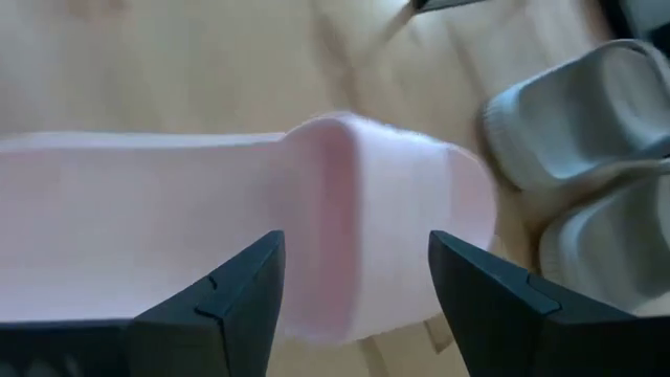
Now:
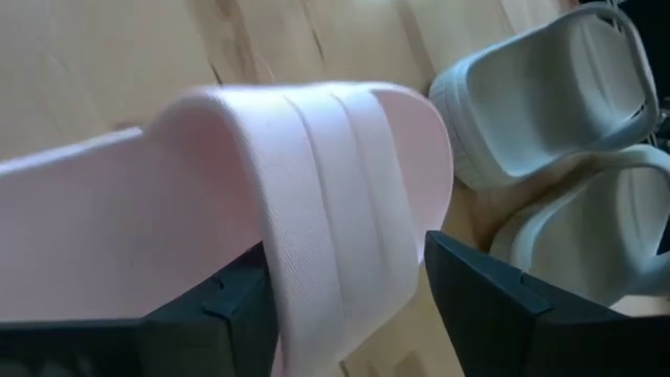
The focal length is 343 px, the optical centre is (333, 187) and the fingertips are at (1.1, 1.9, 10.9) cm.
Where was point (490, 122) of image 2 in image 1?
[536, 135]
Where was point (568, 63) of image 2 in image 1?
[603, 89]
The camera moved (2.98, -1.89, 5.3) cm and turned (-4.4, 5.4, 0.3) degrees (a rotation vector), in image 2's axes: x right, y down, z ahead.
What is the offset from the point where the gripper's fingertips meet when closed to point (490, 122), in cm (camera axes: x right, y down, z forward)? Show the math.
In image 1: (536, 135)
Lens distortion: small
Corrected for the turn = (536, 135) rotated by (4.4, -5.4, -0.3) degrees = (497, 110)
Shift in y = 110 - 122 = -12 px
Pixels from centre = 110 - 187 = -77 px
Depth = (focal length × move down - pixels from centre × move ahead) / shift = (343 × (-1.89) - (-77) × 5.3) / (-12) = (-648.27 - (-408.1)) / (-12) = -240.17 / (-12) = 20.0 cm
Right of the camera = (x - centre x) × depth / focal length = (490 - 333) × 20.0 / 343 = 9.2 cm
Down from the camera = (y - centre y) × depth / focal length = (122 - 187) × 20.0 / 343 = -3.8 cm
From the fingertips = (right, down, depth) - fingertips = (9.2, -3.8, 20.0) - (1.1, 1.9, 10.9) = (8.1, -5.7, 9.1) cm
Between the fingers? no
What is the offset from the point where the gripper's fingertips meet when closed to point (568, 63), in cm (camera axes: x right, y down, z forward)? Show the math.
In image 1: (603, 89)
Lens distortion: small
Corrected for the turn = (603, 89) rotated by (4.4, -5.4, -0.3) degrees = (559, 66)
Shift in x = 559 - 568 = -9 px, too small to triangulate
Depth ≈ 25.3 cm
Right of the camera ≈ 17.6 cm
Down from the camera ≈ -9.3 cm
From the fingertips = (right, down, depth) - fingertips = (17.6, -9.3, 25.3) - (1.1, 1.9, 10.9) = (16.5, -11.2, 14.4) cm
Between the fingers? no
